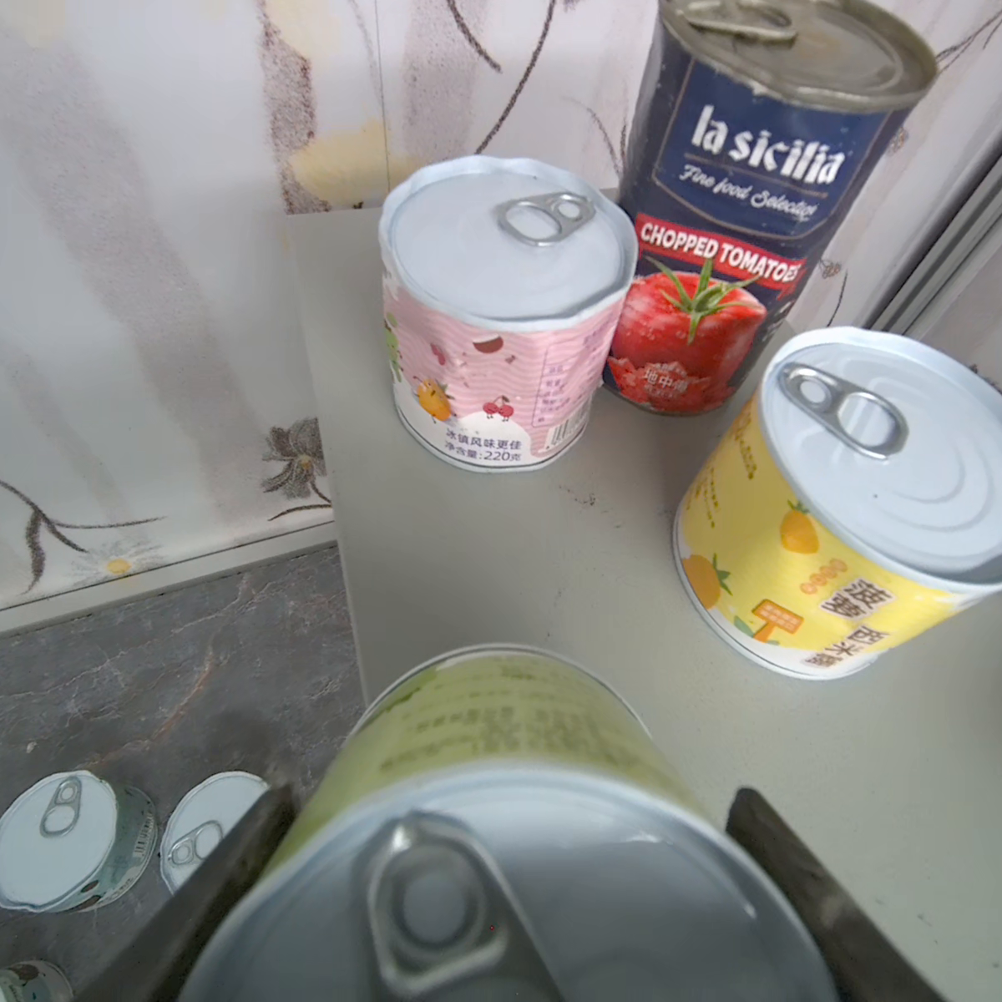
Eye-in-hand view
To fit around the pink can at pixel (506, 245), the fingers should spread 6.7 cm.
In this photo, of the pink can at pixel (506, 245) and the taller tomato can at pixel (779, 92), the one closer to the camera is the taller tomato can.
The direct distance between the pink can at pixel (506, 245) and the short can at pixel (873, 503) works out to 11.4 cm.
